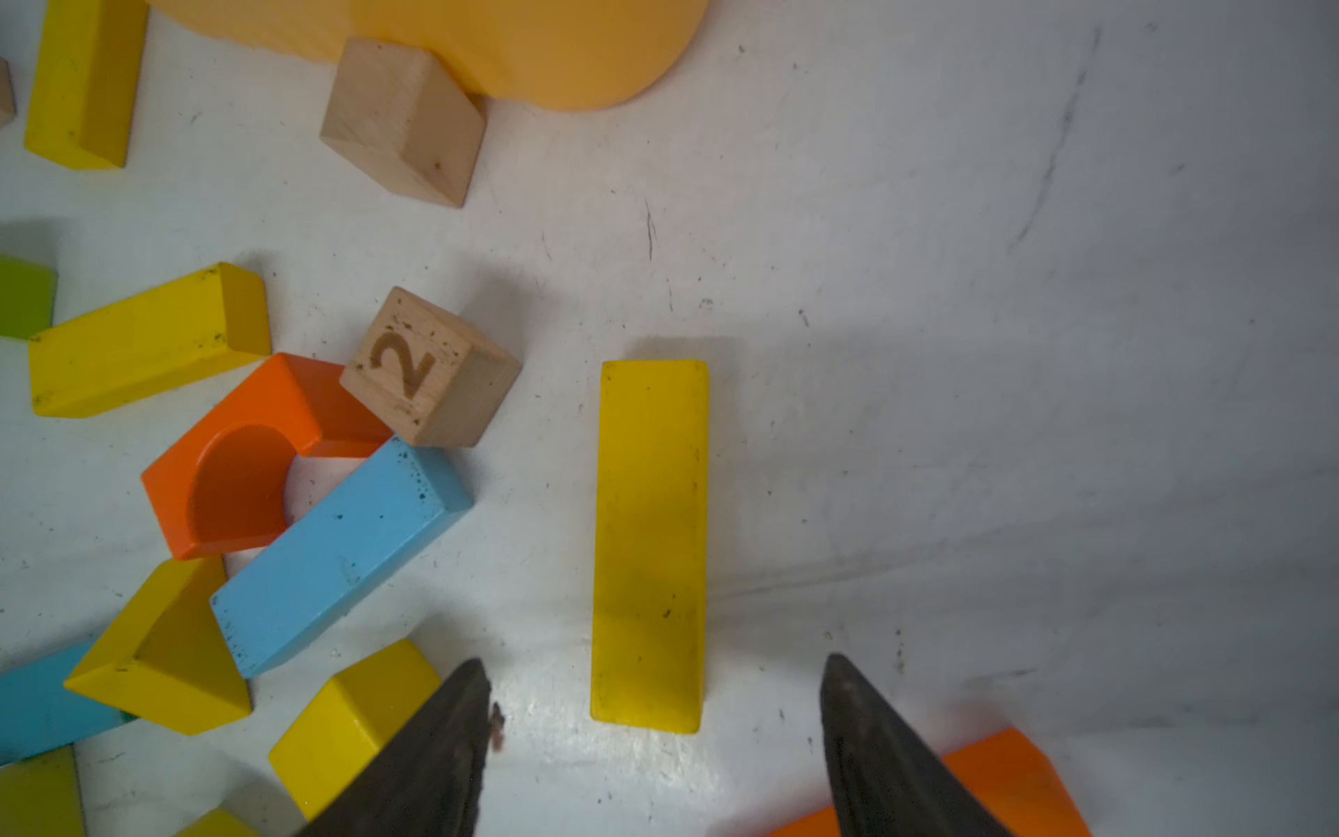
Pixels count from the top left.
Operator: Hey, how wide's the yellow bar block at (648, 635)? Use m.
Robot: About 0.030 meters, judging by the image.
